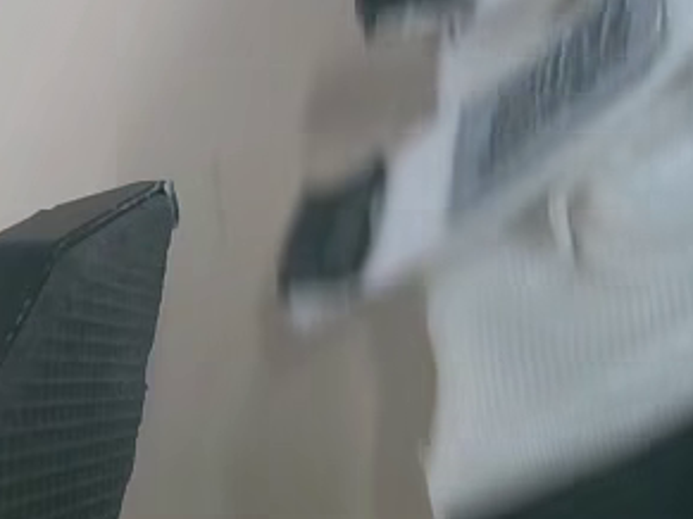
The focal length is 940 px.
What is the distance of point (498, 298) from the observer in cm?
11.2

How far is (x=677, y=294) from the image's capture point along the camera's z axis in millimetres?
93

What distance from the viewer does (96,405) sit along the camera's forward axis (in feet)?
0.268

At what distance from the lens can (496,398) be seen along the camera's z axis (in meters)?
0.107

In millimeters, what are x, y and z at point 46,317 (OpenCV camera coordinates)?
(-22, 4, 72)

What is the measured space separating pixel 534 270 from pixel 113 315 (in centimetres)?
4.8

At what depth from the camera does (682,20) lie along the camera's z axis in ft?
0.301

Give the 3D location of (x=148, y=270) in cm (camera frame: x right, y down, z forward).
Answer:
(-1.9, 0.1, 9.5)

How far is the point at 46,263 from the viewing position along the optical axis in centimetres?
7.3

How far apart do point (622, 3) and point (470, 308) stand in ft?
0.132

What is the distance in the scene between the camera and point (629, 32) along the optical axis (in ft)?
0.325

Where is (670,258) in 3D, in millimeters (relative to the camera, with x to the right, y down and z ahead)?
(33, 0, 93)

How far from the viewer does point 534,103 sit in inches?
4.46

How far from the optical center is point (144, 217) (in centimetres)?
9.6
